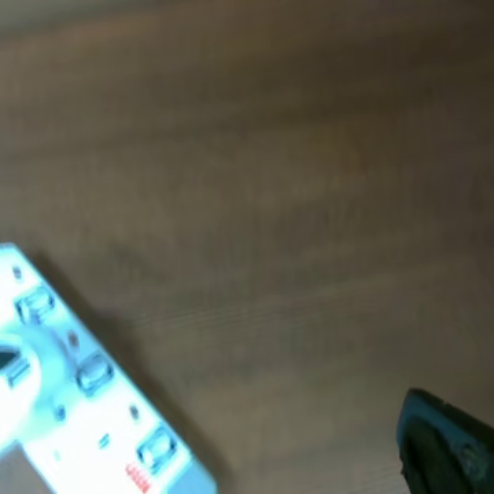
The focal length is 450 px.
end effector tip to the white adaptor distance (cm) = 17
